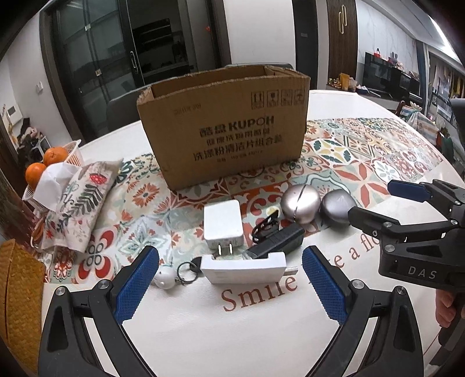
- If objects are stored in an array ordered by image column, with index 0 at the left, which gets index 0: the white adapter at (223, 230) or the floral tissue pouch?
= the floral tissue pouch
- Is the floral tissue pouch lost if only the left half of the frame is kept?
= no
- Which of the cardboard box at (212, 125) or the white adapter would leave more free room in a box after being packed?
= the white adapter
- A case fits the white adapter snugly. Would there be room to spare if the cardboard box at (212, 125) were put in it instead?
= no
